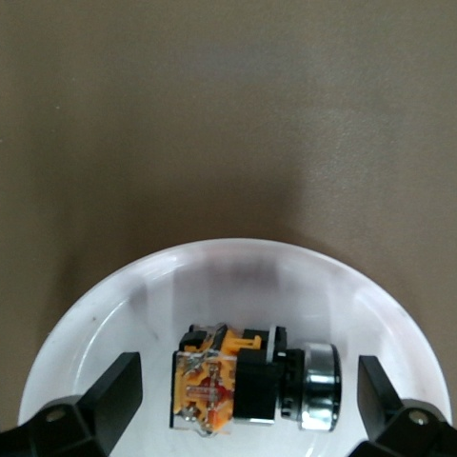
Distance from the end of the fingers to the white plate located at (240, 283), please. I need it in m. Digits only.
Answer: 0.037
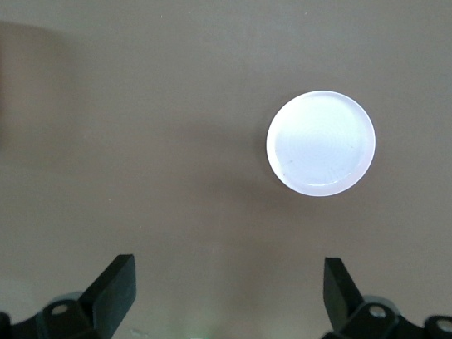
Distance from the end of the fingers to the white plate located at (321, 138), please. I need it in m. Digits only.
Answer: 0.424
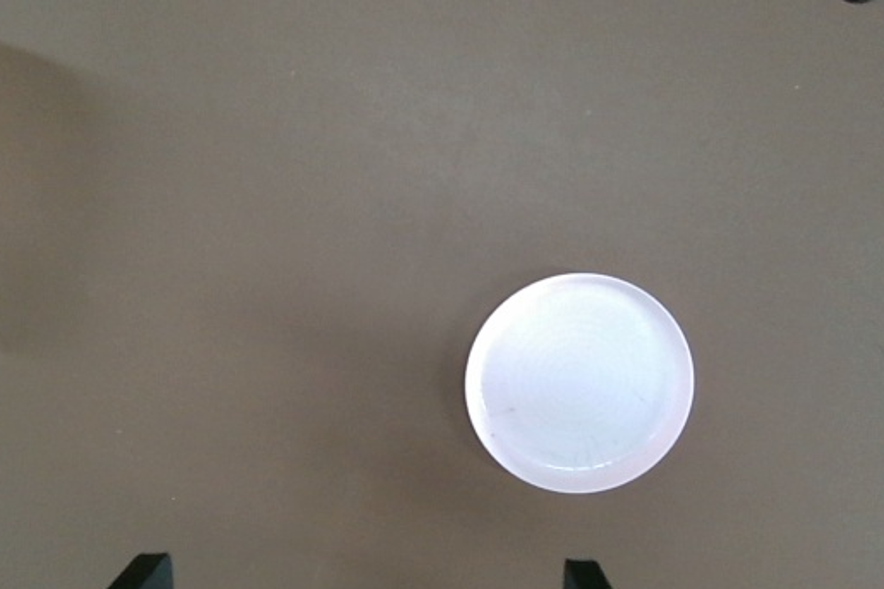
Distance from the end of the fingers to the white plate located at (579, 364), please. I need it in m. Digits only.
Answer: 0.416
